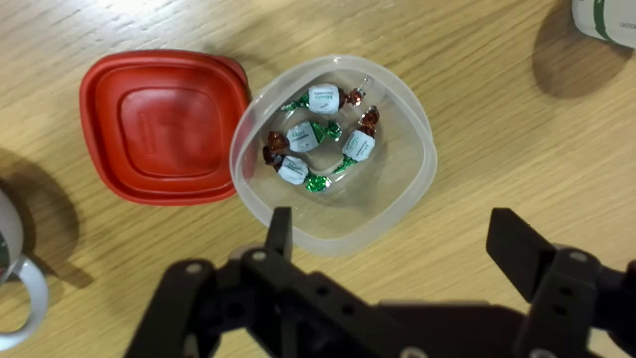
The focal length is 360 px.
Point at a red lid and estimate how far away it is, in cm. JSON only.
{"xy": [169, 134], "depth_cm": 26.3}
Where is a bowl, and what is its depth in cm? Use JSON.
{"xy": [429, 148], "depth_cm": 22.7}
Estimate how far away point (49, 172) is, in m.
0.27
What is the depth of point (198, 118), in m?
0.26
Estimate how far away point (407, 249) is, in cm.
35.8
